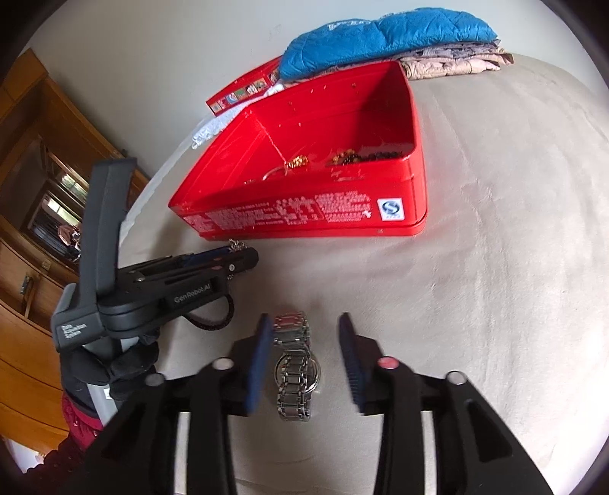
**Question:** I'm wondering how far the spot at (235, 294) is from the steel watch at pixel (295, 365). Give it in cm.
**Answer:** Around 10.0 cm.

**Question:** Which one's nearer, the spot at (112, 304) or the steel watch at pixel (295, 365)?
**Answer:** Should be the spot at (112, 304).

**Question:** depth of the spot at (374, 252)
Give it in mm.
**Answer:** That's 164 mm.

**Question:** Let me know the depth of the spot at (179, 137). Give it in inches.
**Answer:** About 38.9 in.

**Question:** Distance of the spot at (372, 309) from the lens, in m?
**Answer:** 0.144 m from the camera.

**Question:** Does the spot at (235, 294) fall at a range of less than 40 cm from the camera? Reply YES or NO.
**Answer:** YES

